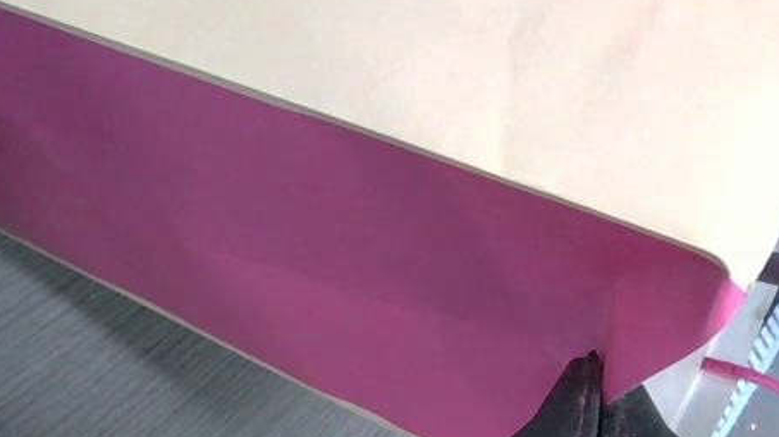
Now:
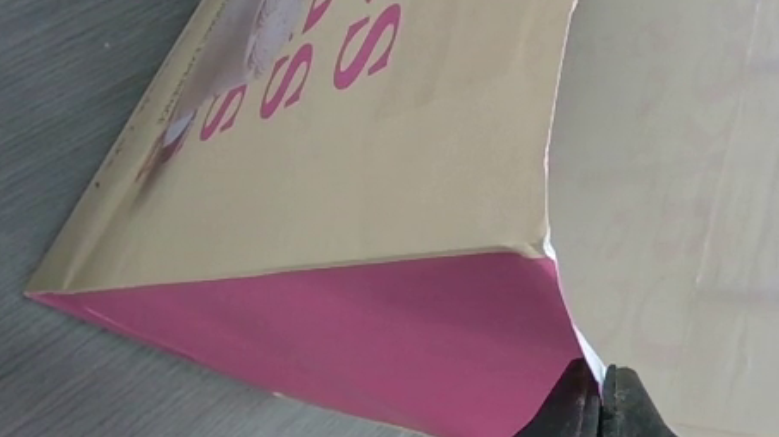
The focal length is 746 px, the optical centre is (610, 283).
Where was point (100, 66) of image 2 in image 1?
hidden
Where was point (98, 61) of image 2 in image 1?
hidden
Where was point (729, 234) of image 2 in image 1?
hidden
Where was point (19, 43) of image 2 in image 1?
out of view
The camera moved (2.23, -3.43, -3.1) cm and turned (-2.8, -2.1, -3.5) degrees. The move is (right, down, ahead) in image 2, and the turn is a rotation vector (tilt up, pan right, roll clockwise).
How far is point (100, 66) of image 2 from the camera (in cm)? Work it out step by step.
Same point in image 1: hidden, so can't triangulate
Estimated depth ≈ 31.4 cm
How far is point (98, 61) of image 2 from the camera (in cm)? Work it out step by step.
Same point in image 1: hidden, so can't triangulate
Estimated depth ≈ 31.3 cm
